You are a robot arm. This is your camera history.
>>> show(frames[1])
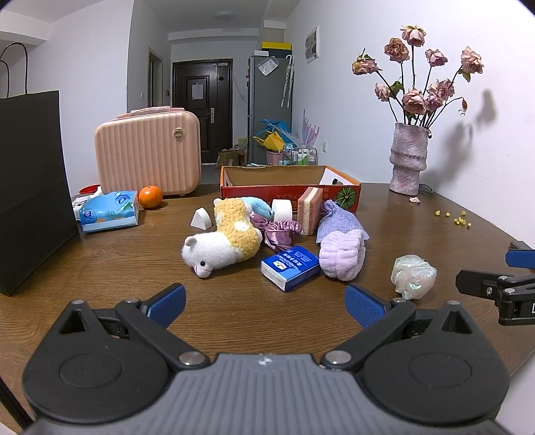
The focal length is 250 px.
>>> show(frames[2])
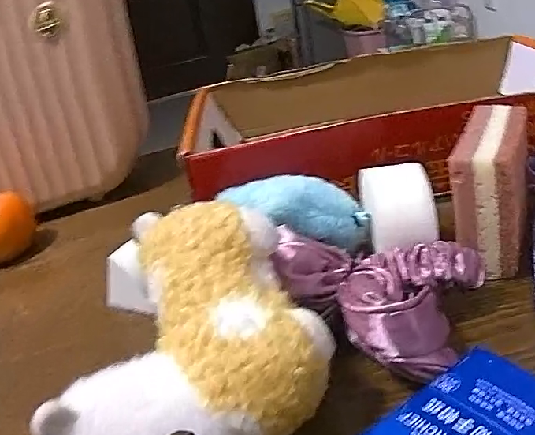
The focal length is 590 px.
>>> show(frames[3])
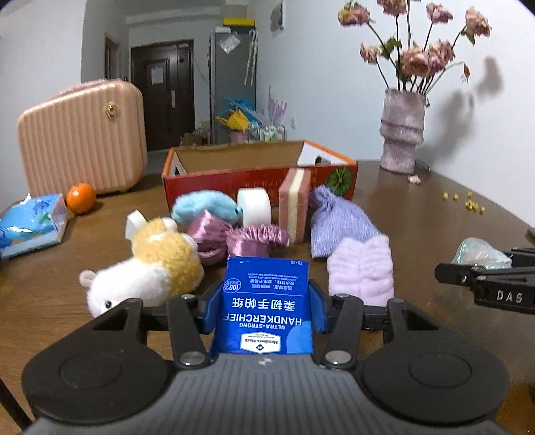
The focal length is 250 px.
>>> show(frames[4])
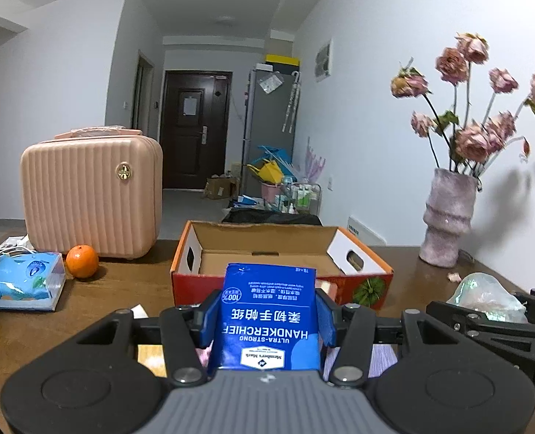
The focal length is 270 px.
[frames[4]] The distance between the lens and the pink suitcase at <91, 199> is 42 cm.
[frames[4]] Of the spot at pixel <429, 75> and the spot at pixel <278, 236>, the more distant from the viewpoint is the spot at pixel <429, 75>.
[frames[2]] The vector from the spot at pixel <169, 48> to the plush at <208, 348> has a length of 475 cm.
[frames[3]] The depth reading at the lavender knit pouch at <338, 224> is 29 cm.
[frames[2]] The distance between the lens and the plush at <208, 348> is 21 cm.
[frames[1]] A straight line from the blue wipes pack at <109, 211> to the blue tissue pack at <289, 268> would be 39 cm long.
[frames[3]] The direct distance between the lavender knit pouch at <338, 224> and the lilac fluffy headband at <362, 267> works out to 10 cm.
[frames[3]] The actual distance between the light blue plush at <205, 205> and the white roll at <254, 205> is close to 6 cm.
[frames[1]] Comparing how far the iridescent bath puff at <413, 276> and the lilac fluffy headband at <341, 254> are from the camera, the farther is the lilac fluffy headband.
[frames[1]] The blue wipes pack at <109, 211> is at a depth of 45 cm.
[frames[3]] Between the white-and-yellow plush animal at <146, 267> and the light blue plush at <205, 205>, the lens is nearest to the white-and-yellow plush animal.
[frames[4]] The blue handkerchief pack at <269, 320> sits 12 cm from the camera.
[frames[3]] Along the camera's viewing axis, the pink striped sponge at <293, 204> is 29 cm out.
